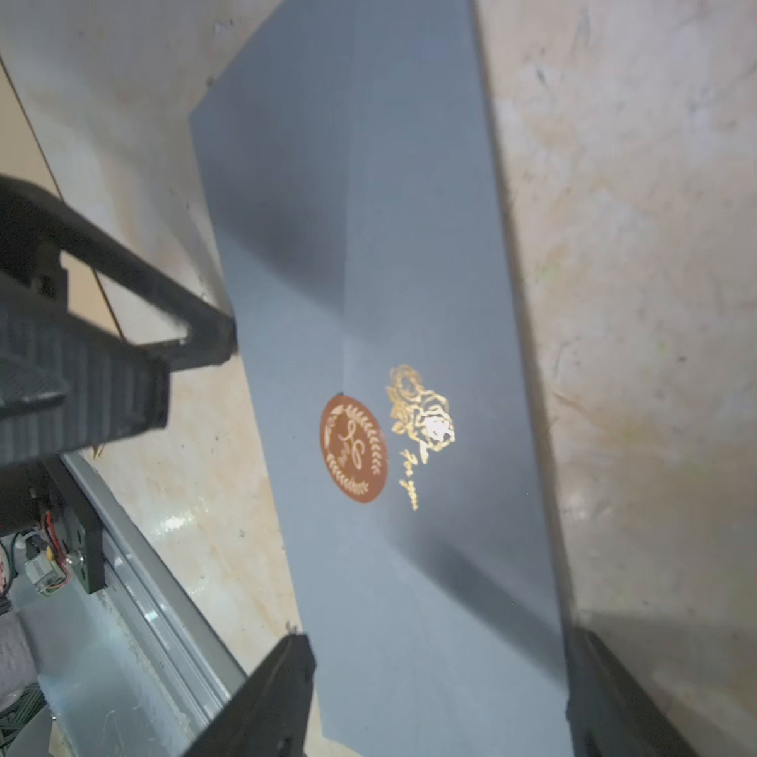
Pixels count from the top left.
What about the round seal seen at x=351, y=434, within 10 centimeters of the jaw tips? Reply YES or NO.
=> YES
